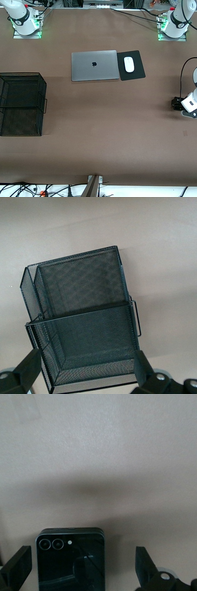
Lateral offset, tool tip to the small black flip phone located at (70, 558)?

left 1.4 cm

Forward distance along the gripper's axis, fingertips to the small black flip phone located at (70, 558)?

0.9 cm

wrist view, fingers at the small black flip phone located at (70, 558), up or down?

down

